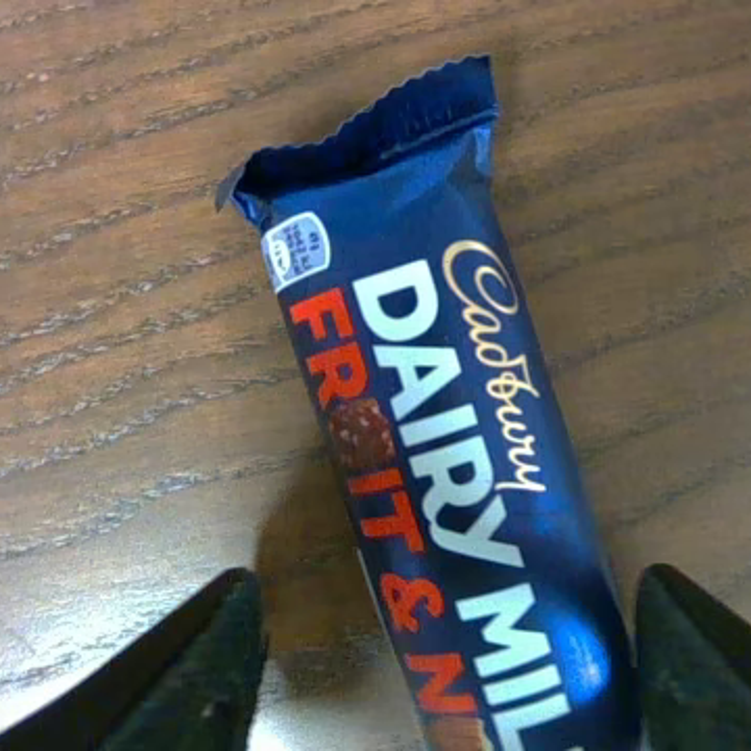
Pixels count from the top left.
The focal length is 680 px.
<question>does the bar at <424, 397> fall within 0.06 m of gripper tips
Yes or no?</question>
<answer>Yes</answer>
